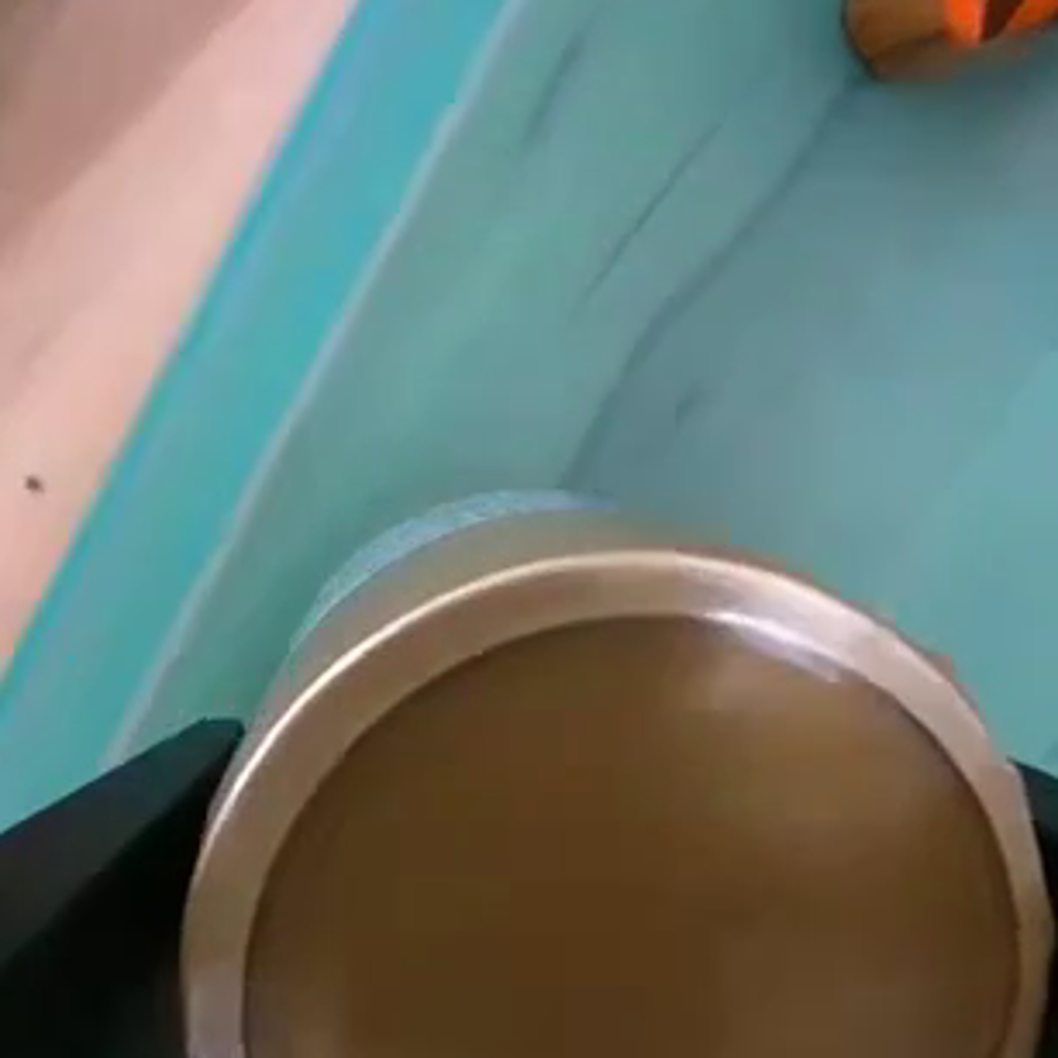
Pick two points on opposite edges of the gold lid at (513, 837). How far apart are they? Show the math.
Actual size ≈ 5.7 cm
Edge pixels: (205, 837), (1035, 837)
Size in pixels = 1035 - 205 = 830 px
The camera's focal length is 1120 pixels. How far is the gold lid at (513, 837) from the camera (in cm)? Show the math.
Distance = focal length * actual size / size in pixels = 1120 * 5.7 / 830 = 7.7 cm
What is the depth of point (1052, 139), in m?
0.18
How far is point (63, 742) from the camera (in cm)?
18.8
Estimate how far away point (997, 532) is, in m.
0.19
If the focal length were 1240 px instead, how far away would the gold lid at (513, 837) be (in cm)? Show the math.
Distance = focal length * actual size / size in pixels = 1240 * 5.7 / 830 = 8.5 cm
